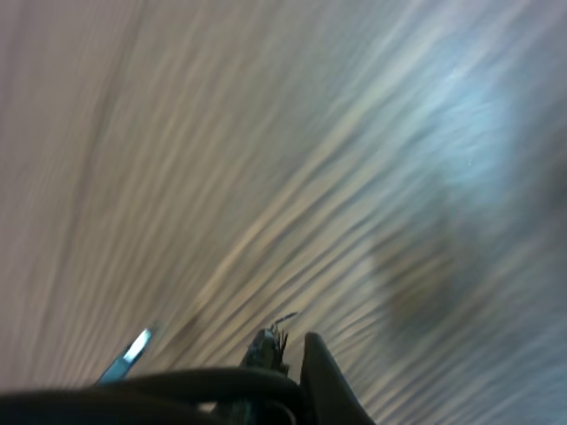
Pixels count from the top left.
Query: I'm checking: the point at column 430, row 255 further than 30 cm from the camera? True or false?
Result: false
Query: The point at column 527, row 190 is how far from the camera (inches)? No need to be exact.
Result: It's roughly 5 in from the lens.
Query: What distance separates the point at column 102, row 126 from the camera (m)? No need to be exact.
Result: I'd estimate 0.23 m.
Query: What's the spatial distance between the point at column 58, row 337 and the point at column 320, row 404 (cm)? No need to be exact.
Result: Somewhere around 30 cm.
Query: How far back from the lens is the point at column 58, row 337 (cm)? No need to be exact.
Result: The depth is 29 cm.
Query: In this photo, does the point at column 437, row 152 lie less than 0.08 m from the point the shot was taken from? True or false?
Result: false
